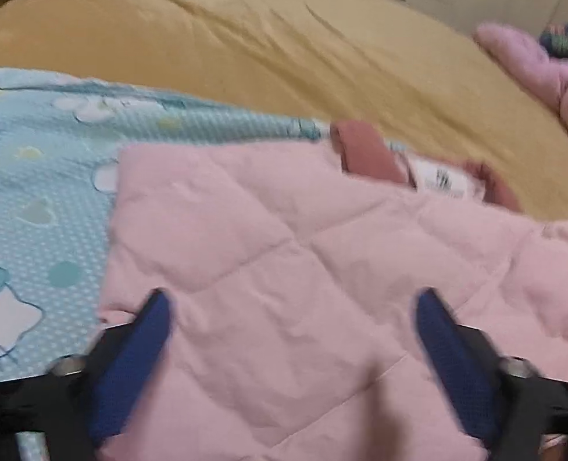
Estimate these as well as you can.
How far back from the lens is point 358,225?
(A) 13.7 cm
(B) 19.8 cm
(B)
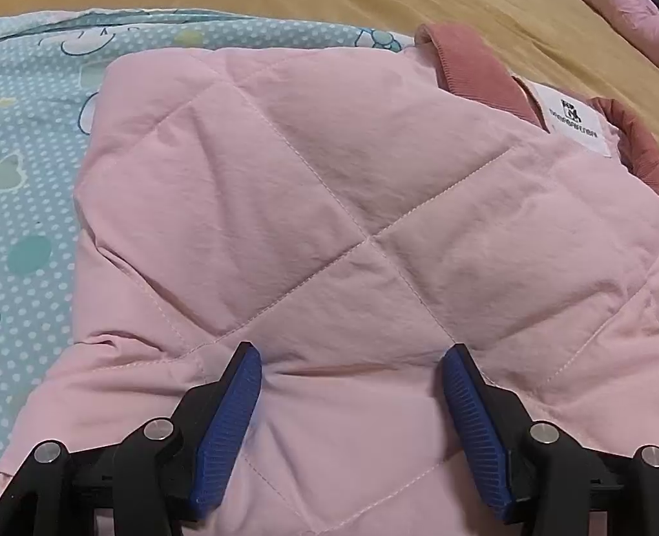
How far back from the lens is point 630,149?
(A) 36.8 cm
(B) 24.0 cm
(B)
